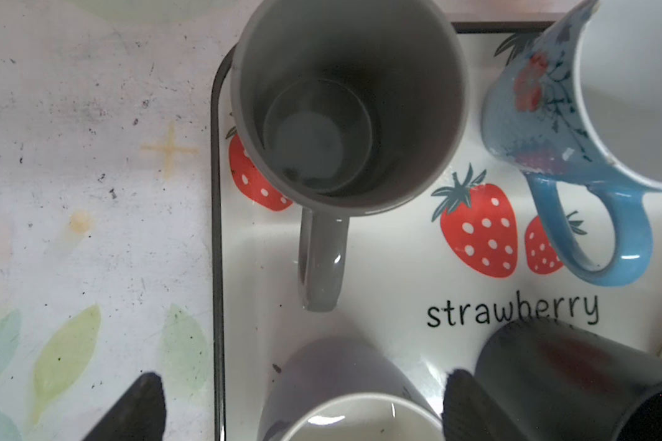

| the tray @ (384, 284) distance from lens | 25 cm |
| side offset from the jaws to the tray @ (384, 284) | right: 5 cm |
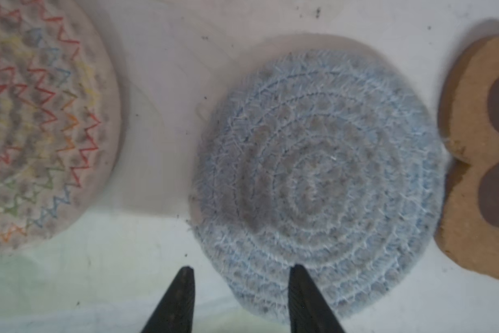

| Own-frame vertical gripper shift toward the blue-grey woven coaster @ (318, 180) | up |
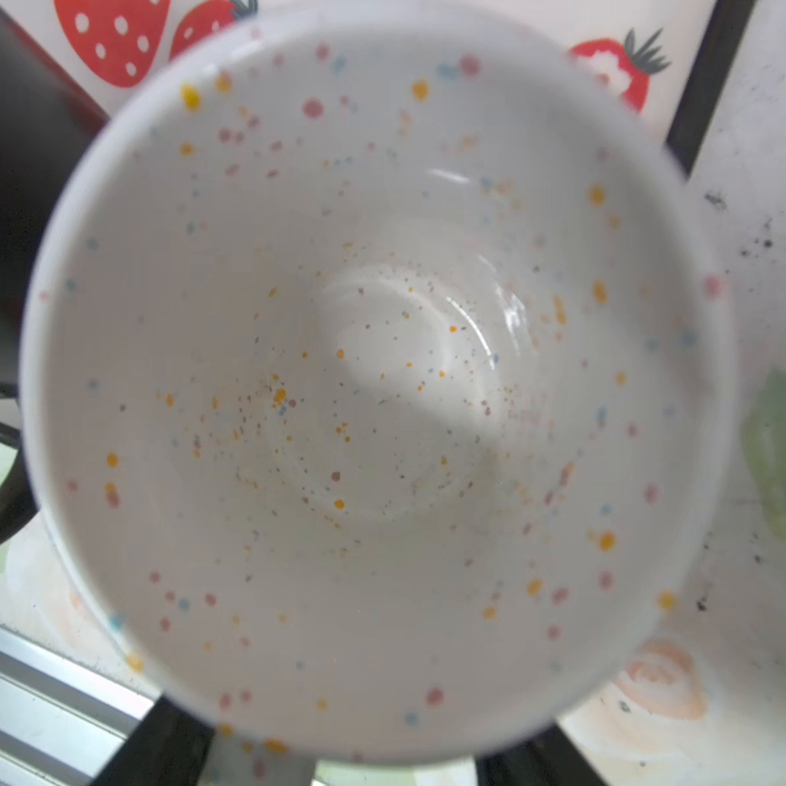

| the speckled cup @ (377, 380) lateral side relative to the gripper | right |
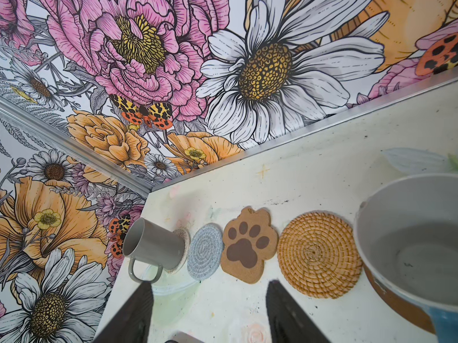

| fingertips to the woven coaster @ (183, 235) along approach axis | 31 cm |
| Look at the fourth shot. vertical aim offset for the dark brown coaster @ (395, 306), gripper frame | down: 10 cm |
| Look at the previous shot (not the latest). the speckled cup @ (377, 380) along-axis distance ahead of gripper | 6 cm |
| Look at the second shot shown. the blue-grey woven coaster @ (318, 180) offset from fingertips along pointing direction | 3 cm |
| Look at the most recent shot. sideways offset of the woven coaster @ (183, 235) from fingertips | left: 6 cm |
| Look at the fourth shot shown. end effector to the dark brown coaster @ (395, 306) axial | 5 cm |
